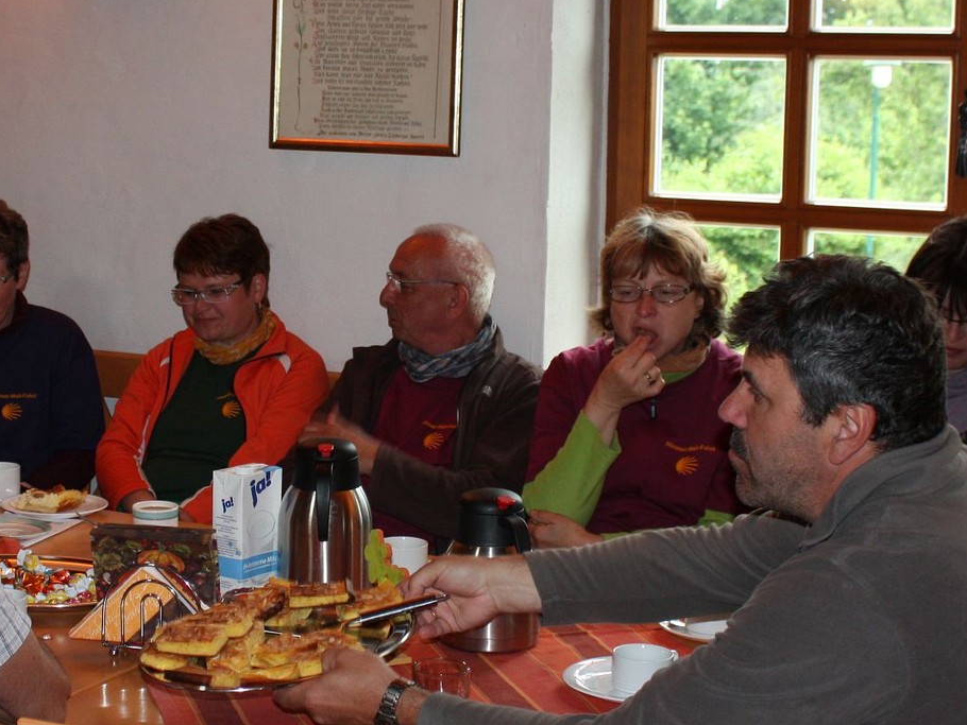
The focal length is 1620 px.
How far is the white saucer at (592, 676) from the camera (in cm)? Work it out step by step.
Opposite edges: (562, 674), (630, 695)
Physical size: about 9.2 cm
Apparent size = sqrt((630 - 562)^2 + (695 - 674)^2) = 71 px
Depth = focal length * physical size / apparent size = 1620 * 9.2 / 71 = 209.9 cm
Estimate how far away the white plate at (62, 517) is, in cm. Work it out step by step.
Opposite edges: (1, 505), (107, 508)
Physical size: about 19.6 cm
Apparent size = sqrt((107 - 1)^2 + (508 - 505)^2) = 106 px
Depth = focal length * physical size / apparent size = 1620 * 19.6 / 106 = 299.5 cm
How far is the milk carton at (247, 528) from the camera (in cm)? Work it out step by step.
Opposite edges: (246, 464), (249, 588)
Physical size: about 18.8 cm
Apparent size = sqrt((249 - 246)^2 + (588 - 464)^2) = 124 px
Depth = focal length * physical size / apparent size = 1620 * 18.8 / 124 = 245.6 cm
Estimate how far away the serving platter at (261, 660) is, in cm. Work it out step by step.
Opposite edges: (141, 670), (412, 632)
Physical size: about 35.8 cm
Apparent size = sqrt((412 - 141)^2 + (670 - 632)^2) = 274 px
Depth = focal length * physical size / apparent size = 1620 * 35.8 / 274 = 211.7 cm
